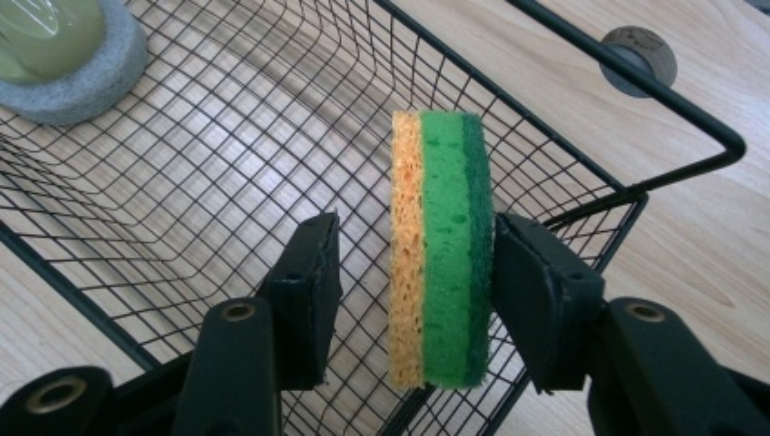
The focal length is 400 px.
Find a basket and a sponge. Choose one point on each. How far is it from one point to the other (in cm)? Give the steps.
Basket: at (158, 195), depth ≈ 20.3 cm
Sponge: at (442, 193), depth ≈ 11.1 cm
Difference in the image plane ≈ 13.2 cm
Depth difference = 20.3 − 11.1 = 9.2 cm
Total distance = √(difference in the image plane² + depth difference²) = √(13.2² + 9.2²) = 16.1 cm
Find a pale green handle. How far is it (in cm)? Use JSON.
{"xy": [51, 29], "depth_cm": 17.8}
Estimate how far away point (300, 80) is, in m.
0.221
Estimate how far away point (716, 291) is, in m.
0.209
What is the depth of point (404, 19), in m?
0.146
